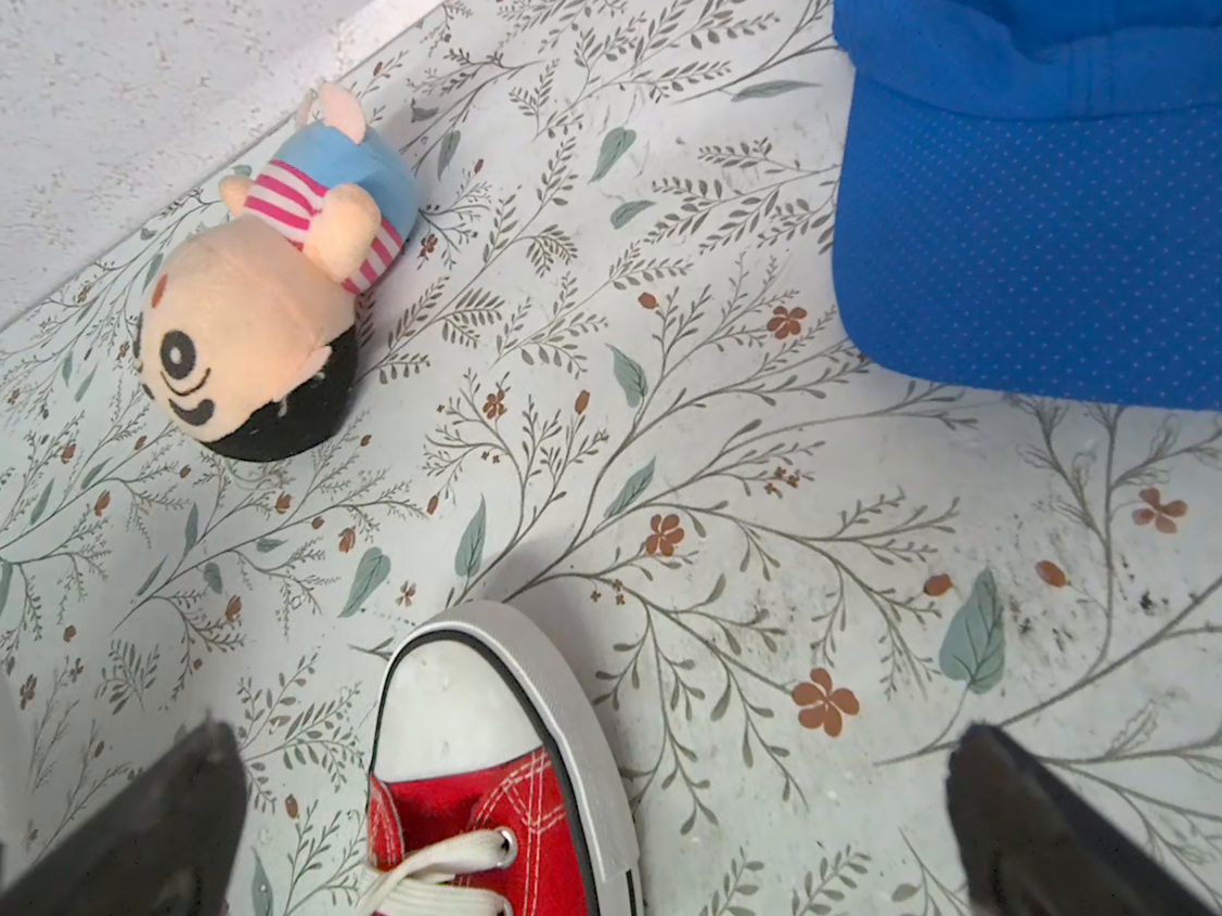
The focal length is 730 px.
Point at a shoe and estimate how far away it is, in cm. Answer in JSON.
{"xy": [503, 908], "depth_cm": 21.7}
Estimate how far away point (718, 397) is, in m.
0.291
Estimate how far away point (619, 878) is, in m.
0.222
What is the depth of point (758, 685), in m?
0.245
